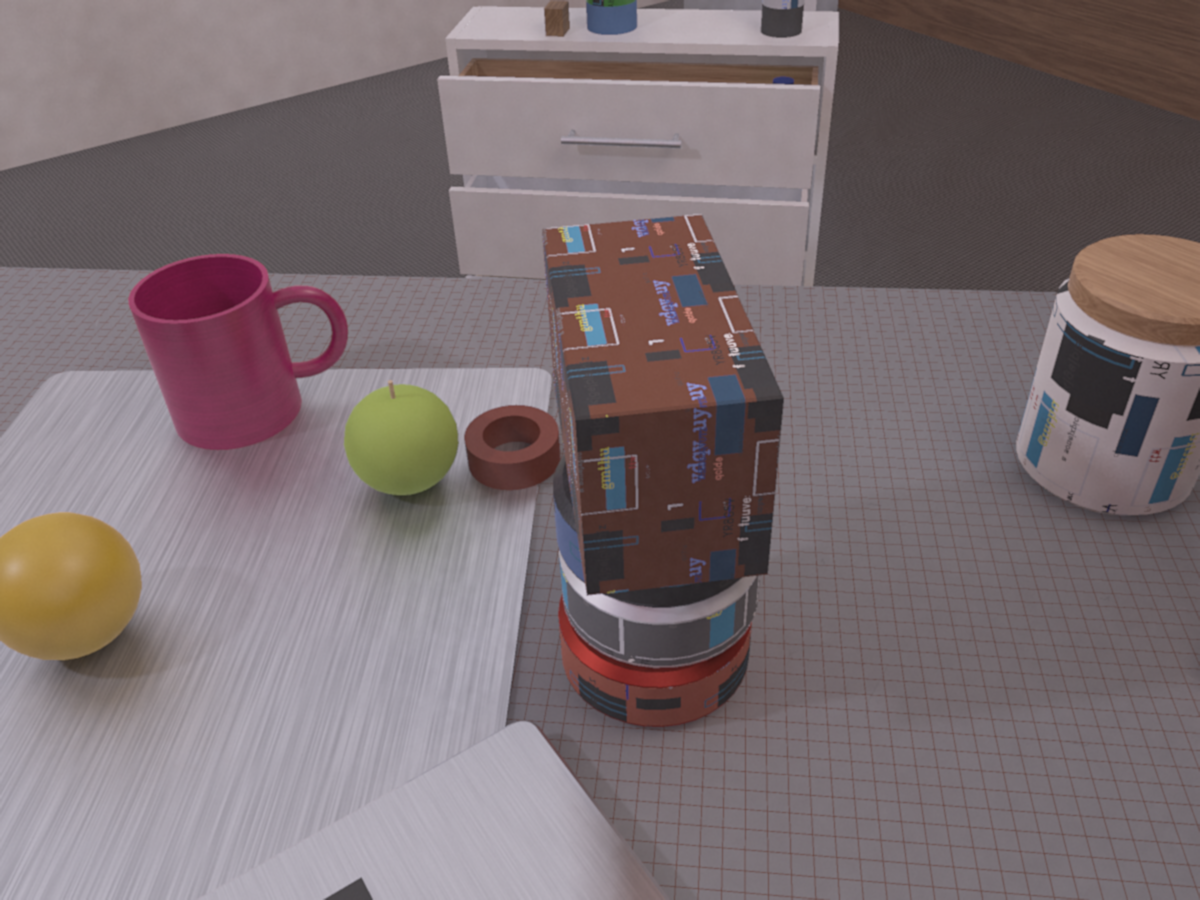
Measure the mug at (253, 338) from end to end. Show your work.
Actual span: about 10.7 cm
Edges: (155, 375), (339, 306)
Span in pixels = sqrt((339 - 155)^2 + (375 - 306)^2) = 197 px
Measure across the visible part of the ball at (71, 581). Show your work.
Actual span: about 6.4 cm
Edges: (71, 512), (71, 658)
Span in pixels = 658 - 512 = 146 px
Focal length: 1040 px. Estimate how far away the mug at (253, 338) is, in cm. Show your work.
Distance from the camera = focal length * actual span / span in pixels = 1040 * 10.7 / 197 = 56.5 cm
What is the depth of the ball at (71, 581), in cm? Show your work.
Distance from the camera = focal length * actual span / span in pixels = 1040 * 6.4 / 146 = 45.6 cm
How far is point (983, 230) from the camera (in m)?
2.72
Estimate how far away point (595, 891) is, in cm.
37.4
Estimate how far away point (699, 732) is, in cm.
44.2
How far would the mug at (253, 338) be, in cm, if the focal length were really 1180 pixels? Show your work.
Distance from the camera = focal length * actual span / span in pixels = 1180 * 10.7 / 197 = 64.1 cm
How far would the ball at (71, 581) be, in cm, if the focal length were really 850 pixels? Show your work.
Distance from the camera = focal length * actual span / span in pixels = 850 * 6.4 / 146 = 37.3 cm
